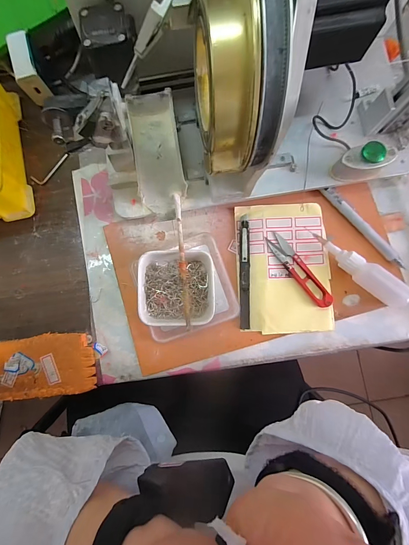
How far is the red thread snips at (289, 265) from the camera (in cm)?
31.5
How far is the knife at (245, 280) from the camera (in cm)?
31.8
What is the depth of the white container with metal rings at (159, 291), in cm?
30.5
